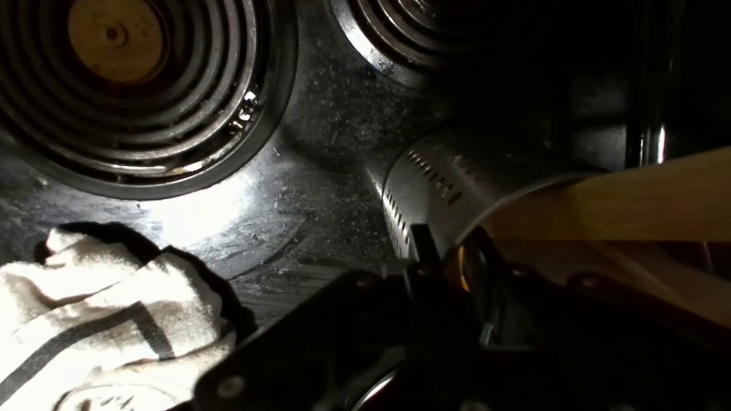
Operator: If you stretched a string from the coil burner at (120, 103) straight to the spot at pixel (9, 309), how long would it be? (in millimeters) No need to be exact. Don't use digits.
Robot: one hundred fifty-nine millimetres
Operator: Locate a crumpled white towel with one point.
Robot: (172, 309)
